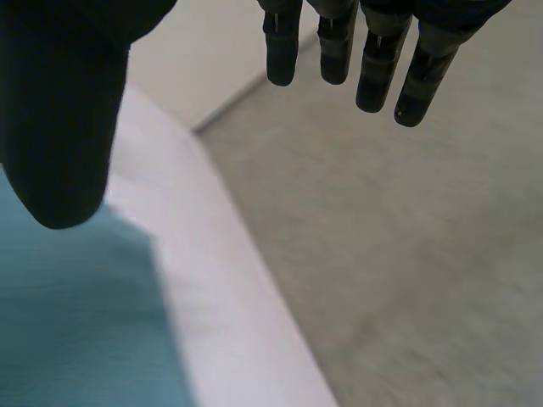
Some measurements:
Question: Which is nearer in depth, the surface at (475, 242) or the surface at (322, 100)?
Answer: Looks like the surface at (475, 242).

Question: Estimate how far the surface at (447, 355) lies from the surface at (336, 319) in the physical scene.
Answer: 17.5cm

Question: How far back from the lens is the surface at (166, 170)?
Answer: Looks like 55.2cm.

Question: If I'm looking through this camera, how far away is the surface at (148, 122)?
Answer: That's 60.6cm.

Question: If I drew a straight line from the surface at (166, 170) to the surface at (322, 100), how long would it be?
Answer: Approximately 38.0cm.

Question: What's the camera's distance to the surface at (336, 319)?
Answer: The depth is 58.4cm.

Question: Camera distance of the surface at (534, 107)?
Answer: 55.2cm, roughly.

